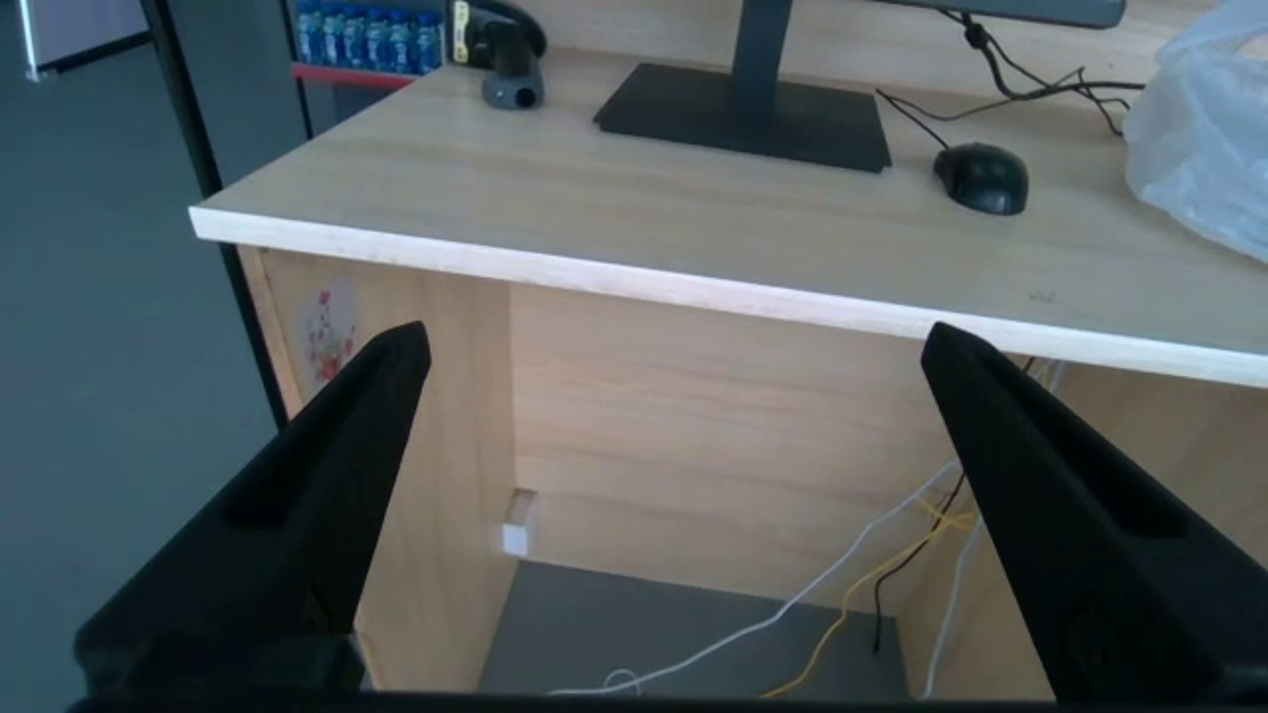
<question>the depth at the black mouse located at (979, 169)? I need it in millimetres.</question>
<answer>458 millimetres</answer>
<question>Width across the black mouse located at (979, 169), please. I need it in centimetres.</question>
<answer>6.6 centimetres</answer>
